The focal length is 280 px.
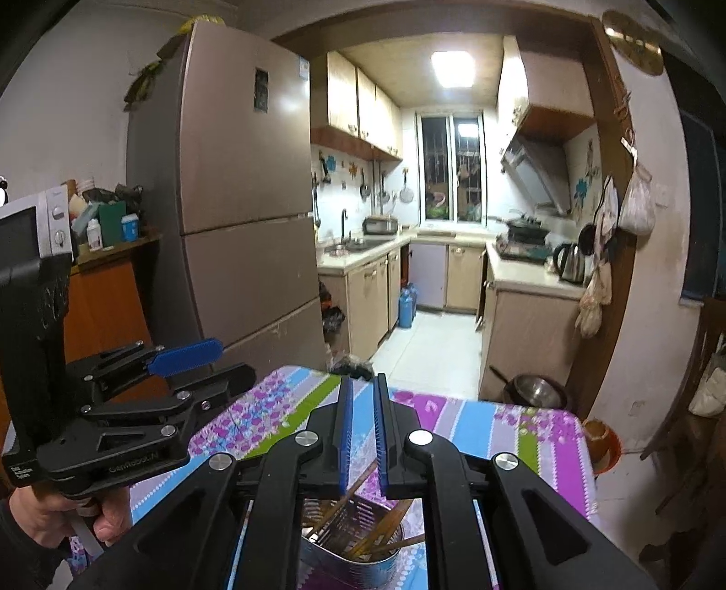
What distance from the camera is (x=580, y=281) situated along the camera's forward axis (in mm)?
1146

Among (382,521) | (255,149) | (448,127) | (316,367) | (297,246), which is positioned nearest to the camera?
(382,521)

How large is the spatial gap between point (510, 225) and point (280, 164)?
153.6 cm

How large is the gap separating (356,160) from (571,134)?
2.113 meters

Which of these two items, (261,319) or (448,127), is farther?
(448,127)

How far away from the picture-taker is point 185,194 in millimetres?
590

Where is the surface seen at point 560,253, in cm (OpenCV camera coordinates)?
(104.3, -23.3, 122.1)

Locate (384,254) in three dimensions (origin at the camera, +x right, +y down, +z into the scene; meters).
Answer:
(0.160, -0.309, 2.114)

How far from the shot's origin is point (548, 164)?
1.427 m

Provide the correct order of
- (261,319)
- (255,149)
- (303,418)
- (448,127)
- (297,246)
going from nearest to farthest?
(303,418), (255,149), (261,319), (297,246), (448,127)

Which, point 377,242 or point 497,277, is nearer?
point 497,277

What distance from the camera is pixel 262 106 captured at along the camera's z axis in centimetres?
73.2

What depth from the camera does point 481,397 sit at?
1487 mm

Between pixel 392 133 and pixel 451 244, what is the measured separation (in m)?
1.287

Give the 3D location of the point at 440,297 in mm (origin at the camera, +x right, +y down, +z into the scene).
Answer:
(810, 27, 2895)

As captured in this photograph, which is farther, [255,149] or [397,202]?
[397,202]

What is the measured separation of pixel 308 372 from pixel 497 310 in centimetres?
100.0

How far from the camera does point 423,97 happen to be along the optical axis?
241.6 centimetres

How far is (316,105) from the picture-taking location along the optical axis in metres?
1.493

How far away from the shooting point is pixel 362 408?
57.7 centimetres

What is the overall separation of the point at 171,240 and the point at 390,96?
107.19 inches

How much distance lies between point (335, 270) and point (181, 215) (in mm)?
1025

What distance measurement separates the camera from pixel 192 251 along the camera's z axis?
64.1 cm
